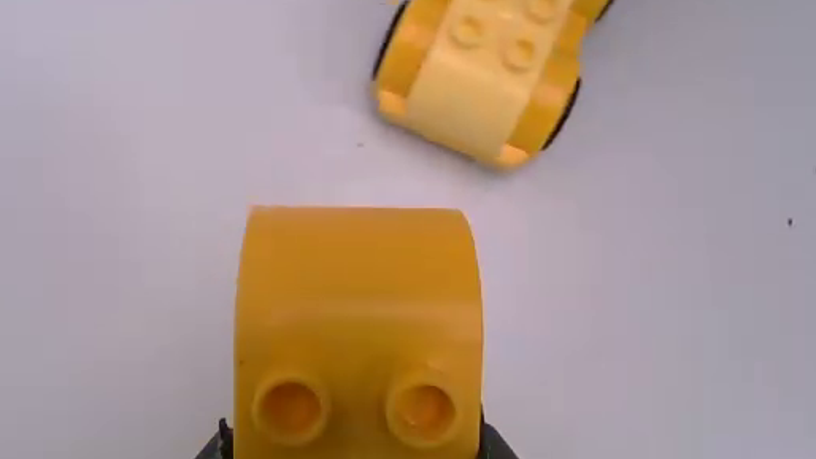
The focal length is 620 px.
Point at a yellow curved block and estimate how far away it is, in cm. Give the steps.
Location: (359, 313)
Edges: (235, 410), (479, 412)
Span in the image = √((479 - 235)² + (412 - 410)²) = 244 px
Actual span ≈ 3.2 cm
Depth = focal length × actual span / span in the image = 620 × 3.2 / 244 = 8.1 cm
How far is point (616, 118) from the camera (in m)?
0.212
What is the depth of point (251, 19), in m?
0.215
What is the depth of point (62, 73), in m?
0.213
